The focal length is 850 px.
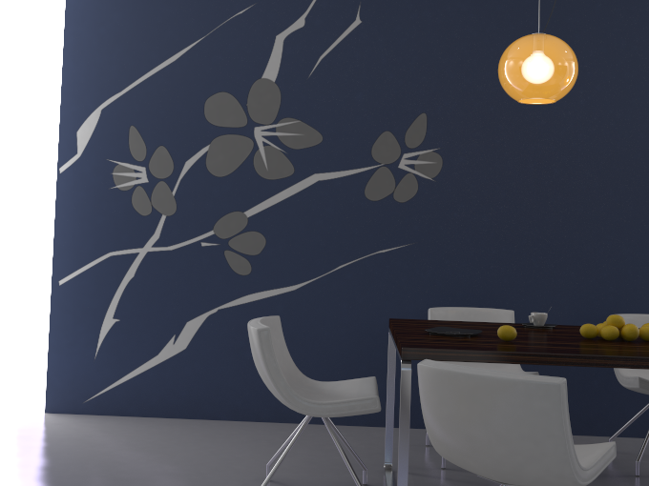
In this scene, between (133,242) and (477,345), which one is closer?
(477,345)

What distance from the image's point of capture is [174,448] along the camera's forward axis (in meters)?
4.74

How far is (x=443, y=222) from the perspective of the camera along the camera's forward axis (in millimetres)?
5383

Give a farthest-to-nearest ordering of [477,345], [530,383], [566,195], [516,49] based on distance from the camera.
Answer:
[566,195], [516,49], [477,345], [530,383]

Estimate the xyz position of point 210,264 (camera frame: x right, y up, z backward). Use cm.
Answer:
(-73, -14, -543)

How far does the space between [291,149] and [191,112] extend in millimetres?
690

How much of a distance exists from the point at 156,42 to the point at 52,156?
110cm

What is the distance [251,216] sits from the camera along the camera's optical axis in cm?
542

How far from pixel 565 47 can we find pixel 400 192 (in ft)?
6.09

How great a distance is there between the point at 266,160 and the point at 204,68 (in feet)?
2.37

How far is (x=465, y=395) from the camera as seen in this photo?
270cm

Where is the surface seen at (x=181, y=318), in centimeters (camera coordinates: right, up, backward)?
(-91, -48, -545)

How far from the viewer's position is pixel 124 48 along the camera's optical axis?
544cm

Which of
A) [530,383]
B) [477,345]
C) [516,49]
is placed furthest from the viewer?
[516,49]

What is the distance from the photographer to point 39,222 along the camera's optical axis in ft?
18.9

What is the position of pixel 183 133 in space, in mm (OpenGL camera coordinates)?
(-907, 705, -5431)

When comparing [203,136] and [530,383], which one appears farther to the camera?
[203,136]

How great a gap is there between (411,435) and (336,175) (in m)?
1.68

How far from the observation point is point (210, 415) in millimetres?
5446

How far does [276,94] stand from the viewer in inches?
213

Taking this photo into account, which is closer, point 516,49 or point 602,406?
point 516,49

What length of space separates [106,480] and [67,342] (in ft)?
5.17

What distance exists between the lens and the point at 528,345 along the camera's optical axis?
3.52 metres
